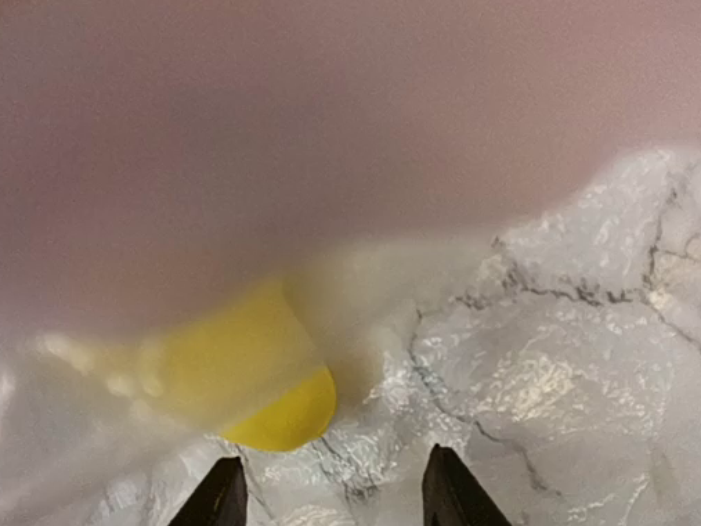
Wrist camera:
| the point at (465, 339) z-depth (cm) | 11.5 |
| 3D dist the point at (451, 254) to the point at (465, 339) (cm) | 2.2 |
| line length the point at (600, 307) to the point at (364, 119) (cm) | 7.6 |
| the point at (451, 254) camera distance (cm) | 11.9 |
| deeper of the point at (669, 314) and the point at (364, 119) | point at (364, 119) |
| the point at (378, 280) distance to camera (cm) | 12.6 |
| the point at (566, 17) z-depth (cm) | 10.1 |
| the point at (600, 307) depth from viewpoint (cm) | 9.9 |
